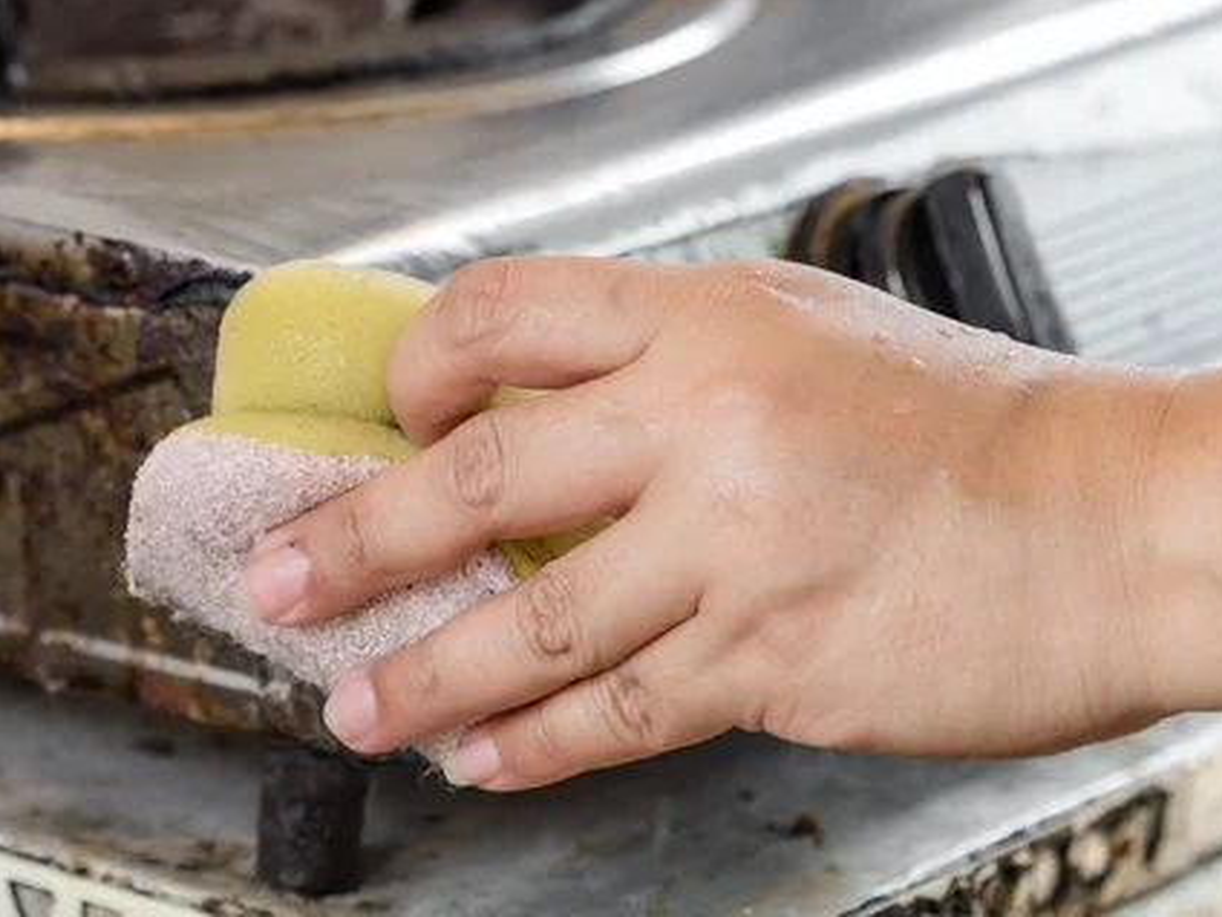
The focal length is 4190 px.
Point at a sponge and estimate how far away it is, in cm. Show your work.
Pixel: (298, 465)
Opposite edges: (298, 263), (309, 684)
Apparent size = sqrt((309 - 298)**2 + (684 - 263)**2) = 421 px
Actual size ~ 7.3 cm
Depth = focal length * actual size / apparent size = 4190 * 7.3 / 421 = 72.7 cm
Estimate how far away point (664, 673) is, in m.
0.709
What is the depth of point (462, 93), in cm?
90.7
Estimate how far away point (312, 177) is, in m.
0.837
